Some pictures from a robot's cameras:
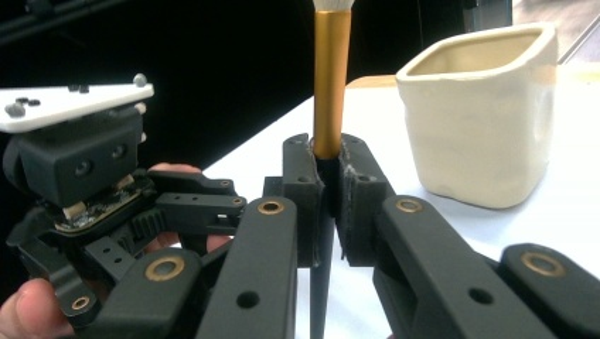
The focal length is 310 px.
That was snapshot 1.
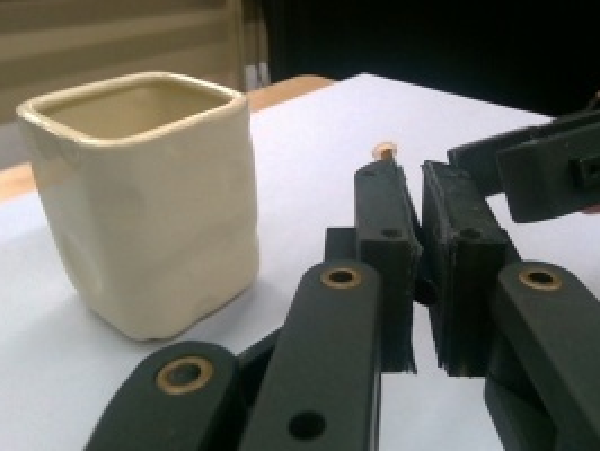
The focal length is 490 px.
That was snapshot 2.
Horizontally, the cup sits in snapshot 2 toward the left.
